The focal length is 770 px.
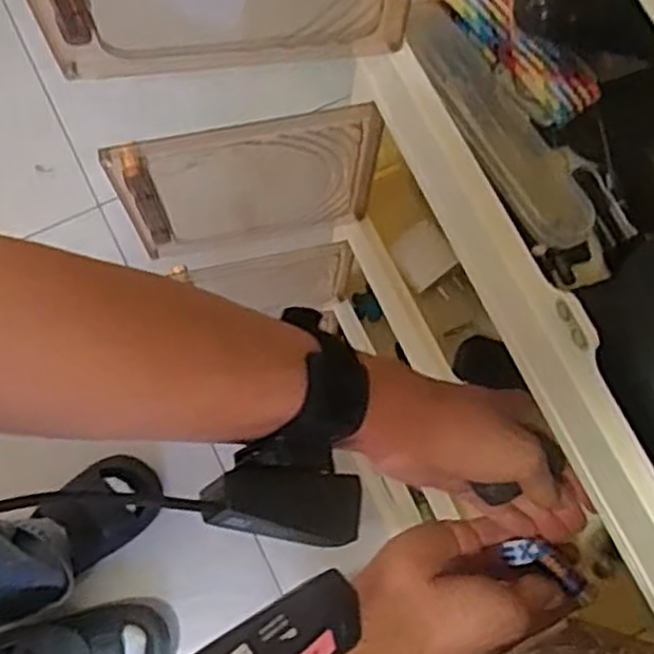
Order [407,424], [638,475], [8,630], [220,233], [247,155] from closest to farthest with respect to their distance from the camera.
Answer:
1. [638,475]
2. [407,424]
3. [247,155]
4. [220,233]
5. [8,630]

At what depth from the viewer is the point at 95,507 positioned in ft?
3.413

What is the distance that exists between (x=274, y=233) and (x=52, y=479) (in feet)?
2.487

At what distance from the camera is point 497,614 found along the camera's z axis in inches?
15.55

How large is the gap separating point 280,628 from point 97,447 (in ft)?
3.113

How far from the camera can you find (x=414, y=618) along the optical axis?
0.380 m

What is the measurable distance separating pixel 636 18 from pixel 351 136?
151 millimetres

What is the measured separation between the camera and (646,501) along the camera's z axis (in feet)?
1.067

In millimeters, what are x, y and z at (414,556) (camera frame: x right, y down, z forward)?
(46, 121, 408)

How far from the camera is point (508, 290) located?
0.371 metres

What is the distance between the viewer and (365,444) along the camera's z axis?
0.389m

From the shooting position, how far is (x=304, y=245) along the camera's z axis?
600 mm

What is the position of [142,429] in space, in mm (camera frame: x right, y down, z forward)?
(-74, 41, 308)

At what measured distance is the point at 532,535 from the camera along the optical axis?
18.40 inches

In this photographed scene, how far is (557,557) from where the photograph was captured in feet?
1.544

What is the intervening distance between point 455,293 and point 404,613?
25.5 cm

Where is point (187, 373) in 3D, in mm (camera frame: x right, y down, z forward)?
(-54, 18, 295)

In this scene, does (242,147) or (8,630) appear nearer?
(242,147)

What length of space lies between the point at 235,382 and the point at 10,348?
3.65 inches

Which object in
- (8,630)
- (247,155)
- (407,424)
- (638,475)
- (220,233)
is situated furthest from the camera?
(8,630)

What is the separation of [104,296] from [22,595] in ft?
2.585

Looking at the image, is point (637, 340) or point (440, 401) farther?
point (440, 401)

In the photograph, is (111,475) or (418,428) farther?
(111,475)
